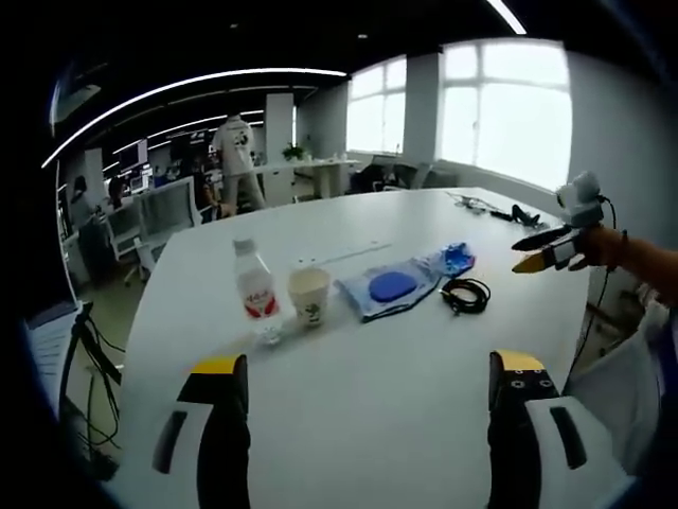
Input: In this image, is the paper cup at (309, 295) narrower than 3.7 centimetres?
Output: nope
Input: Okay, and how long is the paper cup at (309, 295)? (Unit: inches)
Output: The estimate for the length of the paper cup at (309, 295) is 3.8 inches.
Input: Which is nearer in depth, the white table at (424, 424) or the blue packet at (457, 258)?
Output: Looking at the white table at (424, 424) and the blue packet at (457, 258), the camera sits closer to the white table.
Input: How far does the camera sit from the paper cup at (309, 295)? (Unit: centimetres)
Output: The camera is separated from the paper cup at (309, 295) by 32.5 centimetres.
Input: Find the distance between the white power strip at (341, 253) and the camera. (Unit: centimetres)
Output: In camera coordinates, the white power strip at (341, 253) has a depth of 59.9 centimetres.
